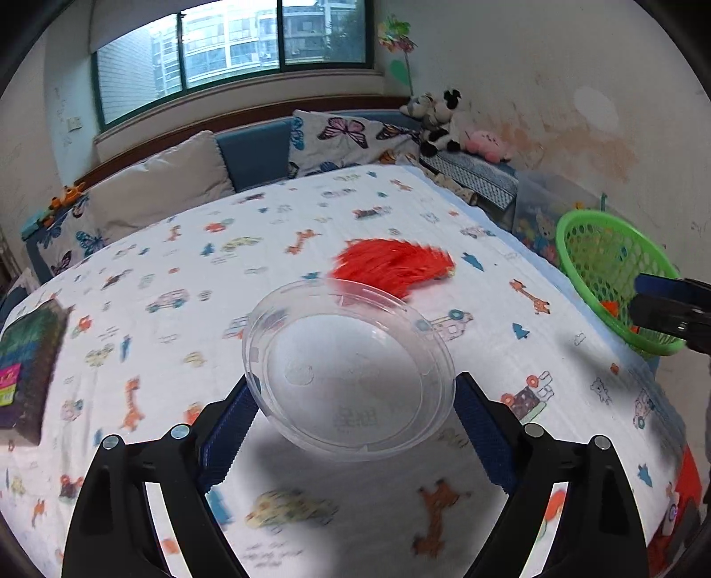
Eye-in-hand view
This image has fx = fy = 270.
Prompt: I'm checking: the point at 377,153 further than 60 centimetres from the camera?
Response: Yes

Prompt: Determine the distance from the point at 360,486 to the point at 146,205. Answer in a sentence.
Response: The distance separating the point at 360,486 and the point at 146,205 is roughly 109.2 centimetres.

Prompt: How far back from the lens is the point at 360,486? Answer in a sentence.
Response: Looking through the camera, the point at 360,486 is about 12.9 centimetres away.

Prompt: Please identify which of the point at 373,472 and the point at 146,205 is nearest the camera. Answer in a sentence.
Response: Checking the point at 373,472 against the point at 146,205, the one with less depth is the point at 373,472.

